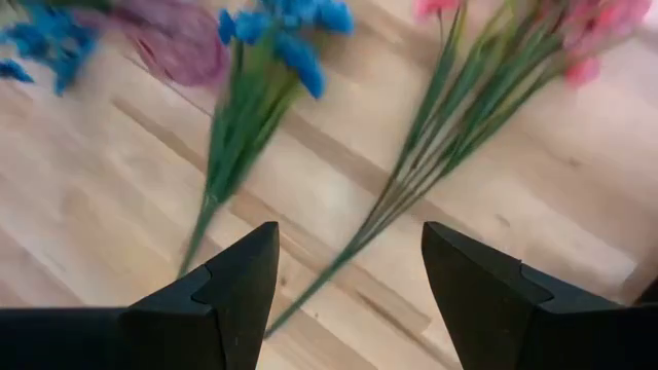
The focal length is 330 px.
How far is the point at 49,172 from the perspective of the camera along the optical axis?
1.092ft

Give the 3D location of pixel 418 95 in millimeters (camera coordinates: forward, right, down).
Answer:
(253, 70, -66)

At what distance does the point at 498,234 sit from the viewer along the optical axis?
0.244 metres

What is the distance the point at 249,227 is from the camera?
287 millimetres

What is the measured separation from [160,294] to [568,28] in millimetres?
288

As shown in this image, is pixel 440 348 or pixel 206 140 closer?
pixel 440 348

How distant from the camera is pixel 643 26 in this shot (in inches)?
8.65

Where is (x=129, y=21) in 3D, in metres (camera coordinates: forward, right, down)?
(0.201, -0.120, -0.098)

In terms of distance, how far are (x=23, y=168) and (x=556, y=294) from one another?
45.4 cm

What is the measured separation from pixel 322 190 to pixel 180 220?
5.33 inches

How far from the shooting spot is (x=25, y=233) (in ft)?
1.122

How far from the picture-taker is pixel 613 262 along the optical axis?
0.228 metres

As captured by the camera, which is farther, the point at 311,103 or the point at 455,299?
the point at 311,103

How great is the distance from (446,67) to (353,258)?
0.163 metres

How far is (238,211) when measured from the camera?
28.9cm

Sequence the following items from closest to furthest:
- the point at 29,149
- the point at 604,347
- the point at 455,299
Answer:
the point at 604,347, the point at 455,299, the point at 29,149

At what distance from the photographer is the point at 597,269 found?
23.0 centimetres
